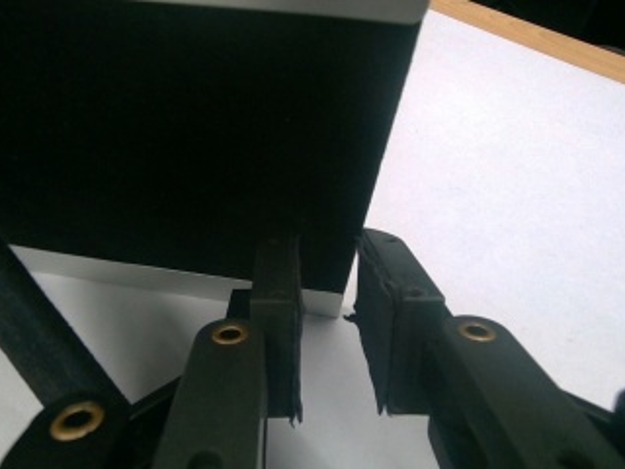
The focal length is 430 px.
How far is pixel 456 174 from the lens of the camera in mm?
224

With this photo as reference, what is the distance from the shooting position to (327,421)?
141 mm

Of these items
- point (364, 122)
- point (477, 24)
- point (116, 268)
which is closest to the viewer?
point (364, 122)

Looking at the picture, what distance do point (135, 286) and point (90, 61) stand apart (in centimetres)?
9.4

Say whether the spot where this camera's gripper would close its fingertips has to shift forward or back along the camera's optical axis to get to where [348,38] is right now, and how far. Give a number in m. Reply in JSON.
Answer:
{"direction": "back", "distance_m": 0.026}

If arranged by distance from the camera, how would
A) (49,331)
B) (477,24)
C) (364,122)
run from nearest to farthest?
1. (49,331)
2. (364,122)
3. (477,24)

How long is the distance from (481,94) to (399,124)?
2.64 inches

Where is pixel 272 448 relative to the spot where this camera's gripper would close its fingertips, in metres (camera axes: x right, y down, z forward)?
(-0.016, 0.062, 0.022)

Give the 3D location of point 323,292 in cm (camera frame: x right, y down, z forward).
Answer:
(0.4, 2.0, 15.1)

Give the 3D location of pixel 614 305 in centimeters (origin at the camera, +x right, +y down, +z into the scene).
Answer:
(12.3, 2.9, 17.9)

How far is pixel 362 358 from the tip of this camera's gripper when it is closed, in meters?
0.060

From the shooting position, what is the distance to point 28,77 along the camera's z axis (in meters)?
0.103

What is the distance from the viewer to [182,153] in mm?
114

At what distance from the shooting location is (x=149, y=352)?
0.151 m

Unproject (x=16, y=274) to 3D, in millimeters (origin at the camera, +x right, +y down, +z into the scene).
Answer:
(-59, 8, 81)

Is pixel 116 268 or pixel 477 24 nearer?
pixel 116 268

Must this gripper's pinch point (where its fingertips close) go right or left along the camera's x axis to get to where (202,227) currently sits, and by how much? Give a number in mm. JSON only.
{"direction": "left", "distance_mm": 38}

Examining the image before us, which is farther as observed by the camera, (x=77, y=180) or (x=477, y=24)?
(x=477, y=24)

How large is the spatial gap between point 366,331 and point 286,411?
2.5 centimetres

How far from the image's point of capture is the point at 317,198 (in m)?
0.101

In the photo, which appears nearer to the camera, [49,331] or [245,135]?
[49,331]

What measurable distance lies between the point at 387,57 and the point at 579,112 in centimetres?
23.6

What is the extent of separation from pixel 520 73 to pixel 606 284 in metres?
0.171

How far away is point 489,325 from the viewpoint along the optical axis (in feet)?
0.239

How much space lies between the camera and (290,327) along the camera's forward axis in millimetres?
74

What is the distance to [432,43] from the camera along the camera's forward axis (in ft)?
1.038

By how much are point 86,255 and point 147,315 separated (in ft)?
0.105
